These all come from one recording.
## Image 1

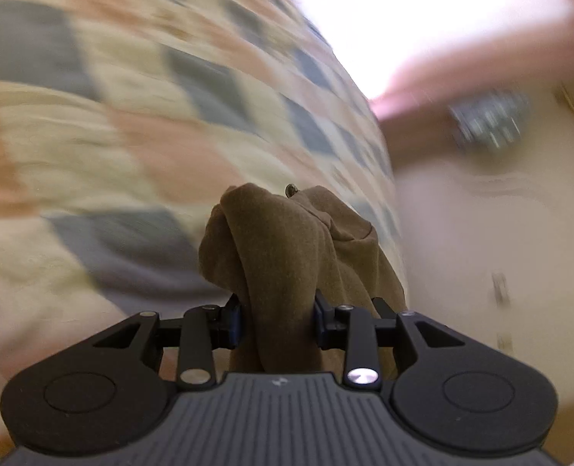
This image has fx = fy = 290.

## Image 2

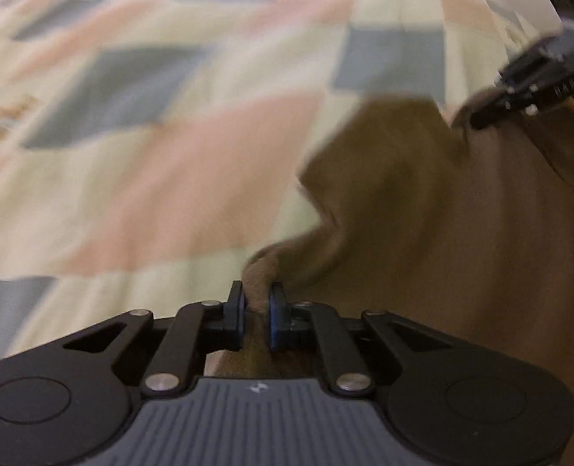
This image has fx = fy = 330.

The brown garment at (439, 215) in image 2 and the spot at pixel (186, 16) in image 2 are 33.8cm apart.
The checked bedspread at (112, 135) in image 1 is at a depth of 22.9cm.
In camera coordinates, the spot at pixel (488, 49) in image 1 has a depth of 126.0cm.
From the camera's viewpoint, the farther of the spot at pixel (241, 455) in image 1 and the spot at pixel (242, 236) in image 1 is the spot at pixel (242, 236) in image 1.
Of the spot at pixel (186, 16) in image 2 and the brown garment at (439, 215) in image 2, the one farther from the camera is the spot at pixel (186, 16) in image 2.
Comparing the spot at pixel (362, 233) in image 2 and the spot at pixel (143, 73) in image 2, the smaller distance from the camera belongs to the spot at pixel (362, 233) in image 2.
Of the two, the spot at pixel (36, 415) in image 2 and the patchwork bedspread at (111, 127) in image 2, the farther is the patchwork bedspread at (111, 127) in image 2.
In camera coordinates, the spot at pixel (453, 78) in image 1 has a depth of 150.7cm.
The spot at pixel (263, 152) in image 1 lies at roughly 43.3cm from the camera.
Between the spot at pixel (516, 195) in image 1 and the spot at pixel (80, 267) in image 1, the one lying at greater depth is the spot at pixel (516, 195) in image 1.
